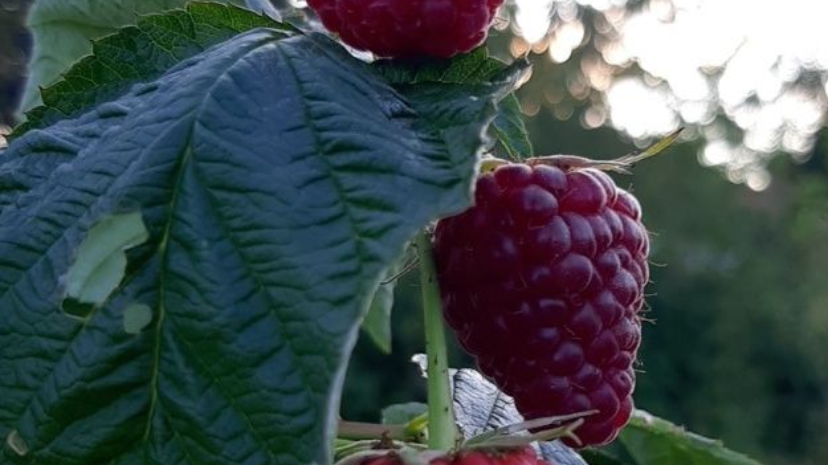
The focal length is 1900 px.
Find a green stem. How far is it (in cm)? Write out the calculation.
Location: (436, 354)
Edges: (421, 229), (444, 449)
Apparent size = √((444 − 421)² + (449 − 229)²) = 221 px
Physical size ≈ 1.8 cm
Depth = focal length × physical size ÷ apparent size = 1900 × 1.8 ÷ 221 = 15.5 cm
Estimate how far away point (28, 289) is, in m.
0.148
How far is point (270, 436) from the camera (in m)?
0.134
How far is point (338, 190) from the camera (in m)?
0.141
